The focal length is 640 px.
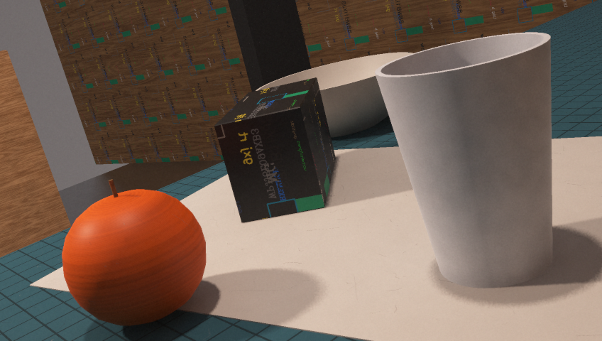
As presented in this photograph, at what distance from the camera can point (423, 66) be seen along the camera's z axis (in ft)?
1.148

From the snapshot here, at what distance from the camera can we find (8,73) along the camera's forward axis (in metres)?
1.902

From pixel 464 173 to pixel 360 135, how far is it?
1.258 ft

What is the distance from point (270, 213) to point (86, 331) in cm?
16.5

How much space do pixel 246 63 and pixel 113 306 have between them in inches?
64.11

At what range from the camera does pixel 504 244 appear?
0.306 m

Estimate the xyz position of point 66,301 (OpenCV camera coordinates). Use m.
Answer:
(-0.160, 0.089, 0.434)

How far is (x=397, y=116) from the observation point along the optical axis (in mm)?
307

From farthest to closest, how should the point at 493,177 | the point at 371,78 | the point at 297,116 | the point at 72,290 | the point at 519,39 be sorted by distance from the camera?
1. the point at 371,78
2. the point at 297,116
3. the point at 72,290
4. the point at 519,39
5. the point at 493,177

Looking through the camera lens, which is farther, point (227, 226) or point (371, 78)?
point (371, 78)

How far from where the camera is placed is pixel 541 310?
0.289 metres

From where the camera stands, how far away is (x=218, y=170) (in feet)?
2.222

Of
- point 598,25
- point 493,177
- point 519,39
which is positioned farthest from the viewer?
point 598,25

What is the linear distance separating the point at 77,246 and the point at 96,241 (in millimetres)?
13

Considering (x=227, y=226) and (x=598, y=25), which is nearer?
(x=227, y=226)

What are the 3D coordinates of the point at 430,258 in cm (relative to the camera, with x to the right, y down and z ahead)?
(7.4, 5.0, 36.3)

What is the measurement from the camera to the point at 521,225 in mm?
304

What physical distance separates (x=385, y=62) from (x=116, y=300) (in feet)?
1.689

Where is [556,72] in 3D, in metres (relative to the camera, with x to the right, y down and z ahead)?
(0.295, -0.112, 0.735)

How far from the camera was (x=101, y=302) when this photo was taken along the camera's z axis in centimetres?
33.9

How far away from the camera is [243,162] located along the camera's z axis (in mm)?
482

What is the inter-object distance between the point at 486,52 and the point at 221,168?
392 millimetres
